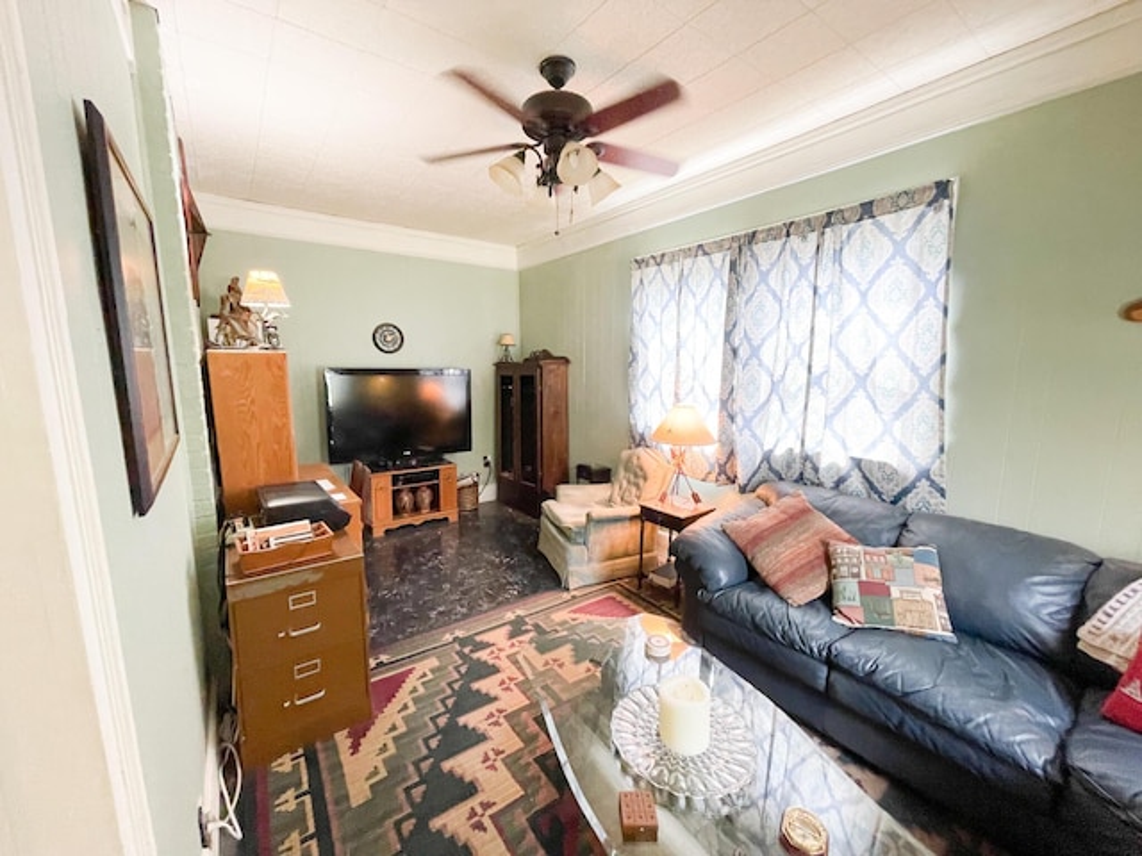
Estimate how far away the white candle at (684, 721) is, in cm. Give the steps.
Opposite edges: (684, 675), (684, 757)
Physical size ≈ 22.1 cm
Apparent size = 757 - 675 = 82 px
Focal length ≈ 460 px
Depth = focal length · physical size / apparent size = 460 · 22.1 / 82 = 124.0 cm
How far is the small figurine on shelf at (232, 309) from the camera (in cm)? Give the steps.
Opposite edges: (237, 277), (236, 346)
Physical size ≈ 37.0 cm
Apparent size = √((237 - 236)² + (346 - 277)²) = 69 px
Depth = focal length · physical size / apparent size = 460 · 37.0 / 69 = 246.7 cm
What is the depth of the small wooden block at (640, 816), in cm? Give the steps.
Opposite edges: (638, 790), (638, 842)
Physical size ≈ 12.5 cm
Apparent size = 842 - 790 = 52 px
Depth = focal length · physical size / apparent size = 460 · 12.5 / 52 = 110.6 cm
